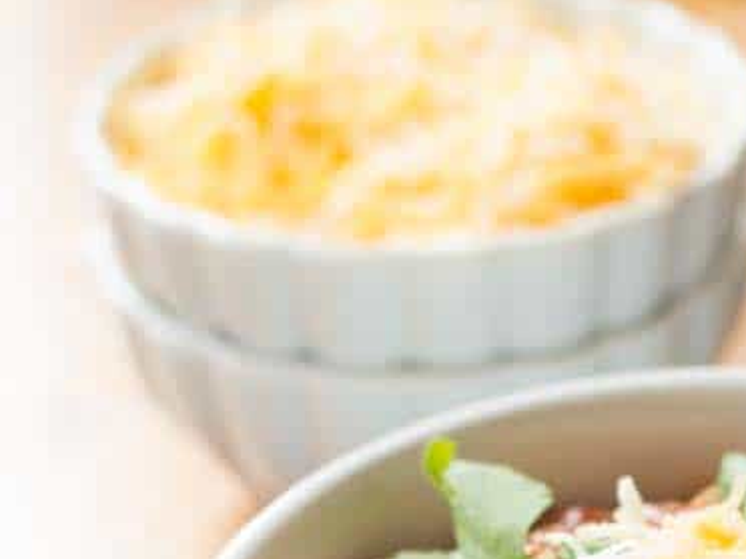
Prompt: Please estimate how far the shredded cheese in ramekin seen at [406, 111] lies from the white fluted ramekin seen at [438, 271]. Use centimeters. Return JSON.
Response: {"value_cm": 4.1}

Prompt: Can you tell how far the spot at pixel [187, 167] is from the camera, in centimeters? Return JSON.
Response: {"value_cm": 58.1}

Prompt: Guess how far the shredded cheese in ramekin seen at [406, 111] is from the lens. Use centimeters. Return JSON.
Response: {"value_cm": 58.8}

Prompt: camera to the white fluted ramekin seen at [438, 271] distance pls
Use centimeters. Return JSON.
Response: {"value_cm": 55.8}

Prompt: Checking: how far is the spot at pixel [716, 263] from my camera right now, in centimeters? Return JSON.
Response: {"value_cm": 60.0}

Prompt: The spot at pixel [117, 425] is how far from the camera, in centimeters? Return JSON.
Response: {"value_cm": 63.5}

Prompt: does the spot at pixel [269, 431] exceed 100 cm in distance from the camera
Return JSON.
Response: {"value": false}

